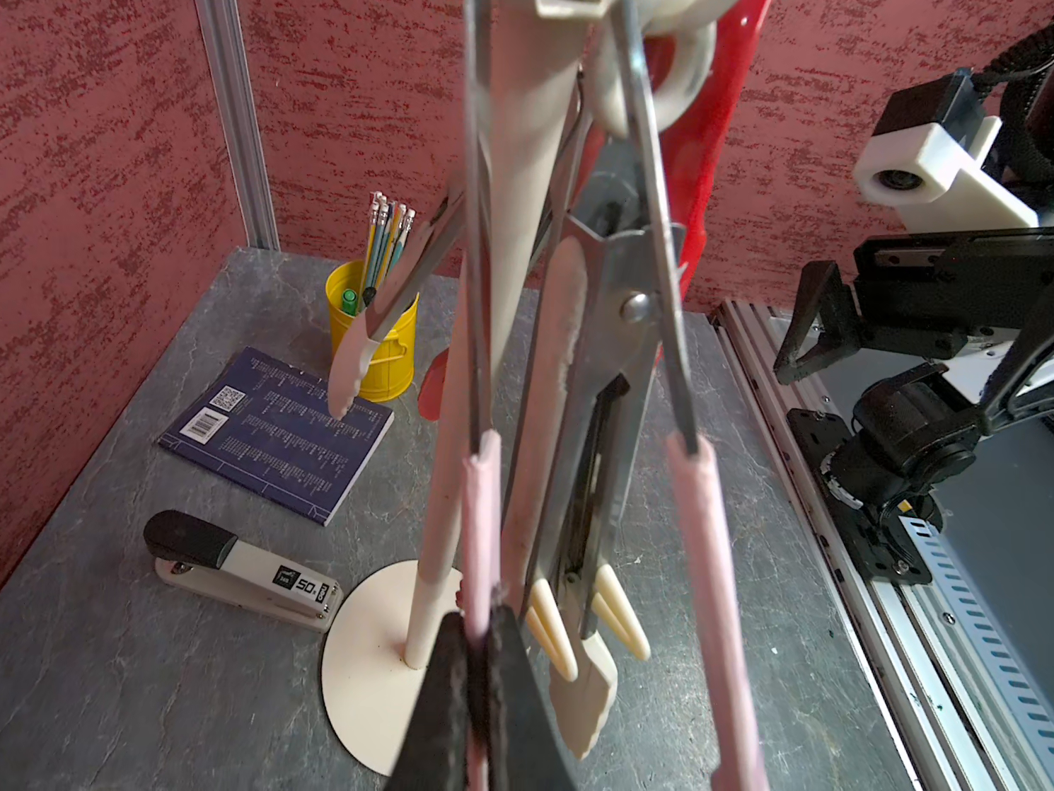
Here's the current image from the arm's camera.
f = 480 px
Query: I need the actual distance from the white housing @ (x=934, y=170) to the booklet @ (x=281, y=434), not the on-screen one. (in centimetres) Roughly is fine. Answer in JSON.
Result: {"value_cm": 51}
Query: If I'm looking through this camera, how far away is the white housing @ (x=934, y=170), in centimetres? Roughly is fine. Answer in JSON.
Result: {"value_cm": 22}
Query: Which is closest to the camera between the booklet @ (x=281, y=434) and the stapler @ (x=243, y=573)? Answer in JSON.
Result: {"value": "stapler"}
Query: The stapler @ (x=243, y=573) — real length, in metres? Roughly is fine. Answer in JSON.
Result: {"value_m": 0.15}
